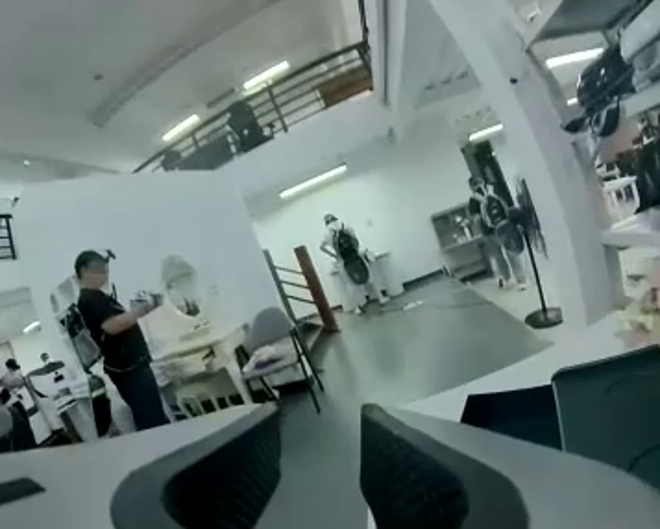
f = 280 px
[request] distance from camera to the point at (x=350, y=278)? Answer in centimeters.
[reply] 401.8 cm
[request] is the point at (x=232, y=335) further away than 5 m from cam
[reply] no
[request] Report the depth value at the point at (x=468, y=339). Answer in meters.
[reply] 2.239 m
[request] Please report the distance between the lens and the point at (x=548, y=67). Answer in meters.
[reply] 0.851 m
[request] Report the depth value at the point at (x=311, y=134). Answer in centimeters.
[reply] 352.1 cm
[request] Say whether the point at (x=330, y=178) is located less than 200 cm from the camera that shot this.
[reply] no
